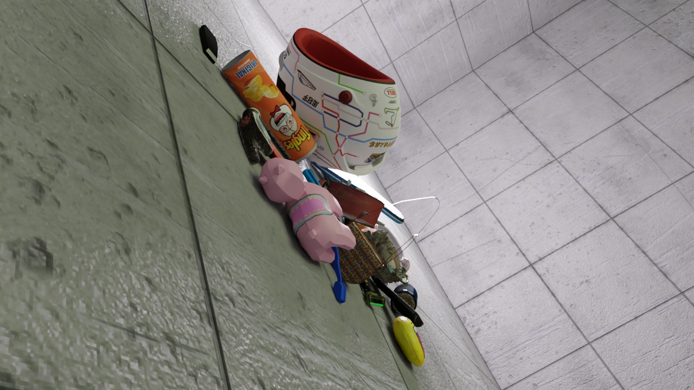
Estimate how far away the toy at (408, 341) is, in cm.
89.2
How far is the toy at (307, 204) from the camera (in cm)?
68.5
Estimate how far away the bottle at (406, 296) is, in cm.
110.2
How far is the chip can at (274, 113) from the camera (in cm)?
90.5
